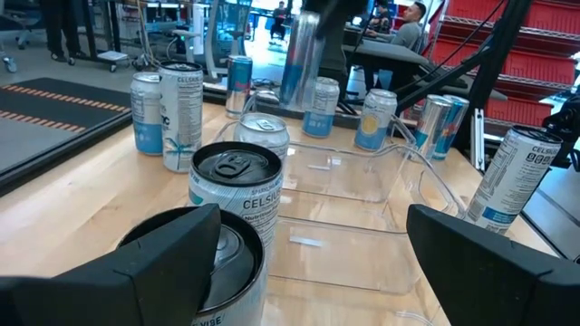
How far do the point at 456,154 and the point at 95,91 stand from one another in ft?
12.341

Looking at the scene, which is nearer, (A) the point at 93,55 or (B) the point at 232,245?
(B) the point at 232,245

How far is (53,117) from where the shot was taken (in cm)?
256.1

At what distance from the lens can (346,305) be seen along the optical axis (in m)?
0.291

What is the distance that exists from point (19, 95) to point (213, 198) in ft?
12.650

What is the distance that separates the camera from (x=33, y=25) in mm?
4208

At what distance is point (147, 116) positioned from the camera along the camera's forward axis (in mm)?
450

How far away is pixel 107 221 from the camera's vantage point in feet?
1.123

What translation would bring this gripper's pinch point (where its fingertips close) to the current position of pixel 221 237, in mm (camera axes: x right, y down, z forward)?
(-39, 10, 10)

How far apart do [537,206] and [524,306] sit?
113.36 inches

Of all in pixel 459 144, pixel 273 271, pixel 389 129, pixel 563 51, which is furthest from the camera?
pixel 563 51

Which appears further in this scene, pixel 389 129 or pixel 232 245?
pixel 389 129

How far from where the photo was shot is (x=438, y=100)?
599mm

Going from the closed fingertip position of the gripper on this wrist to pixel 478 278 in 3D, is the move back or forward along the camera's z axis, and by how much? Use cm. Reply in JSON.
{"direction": "back", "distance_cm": 3.6}

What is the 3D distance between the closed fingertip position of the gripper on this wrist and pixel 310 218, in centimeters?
30.2

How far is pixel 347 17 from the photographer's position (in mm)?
422

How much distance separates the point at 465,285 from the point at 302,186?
1.321ft

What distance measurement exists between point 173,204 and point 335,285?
0.232 metres

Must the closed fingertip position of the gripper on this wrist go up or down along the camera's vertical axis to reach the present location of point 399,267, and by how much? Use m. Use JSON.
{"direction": "down", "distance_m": 0.101}

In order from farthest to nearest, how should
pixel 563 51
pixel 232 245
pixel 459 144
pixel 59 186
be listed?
pixel 563 51, pixel 459 144, pixel 59 186, pixel 232 245

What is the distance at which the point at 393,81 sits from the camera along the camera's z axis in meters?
1.281

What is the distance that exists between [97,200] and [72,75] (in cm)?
427.6

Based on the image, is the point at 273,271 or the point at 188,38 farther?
the point at 188,38

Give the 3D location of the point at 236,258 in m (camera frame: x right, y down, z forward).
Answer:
(-0.022, 0.035, 0.113)

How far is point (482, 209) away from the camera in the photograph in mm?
414

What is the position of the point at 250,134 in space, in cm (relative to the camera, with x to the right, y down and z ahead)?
(-4.5, -3.5, 31.9)

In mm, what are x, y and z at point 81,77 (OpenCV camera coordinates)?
(-2629, -1113, 3612)
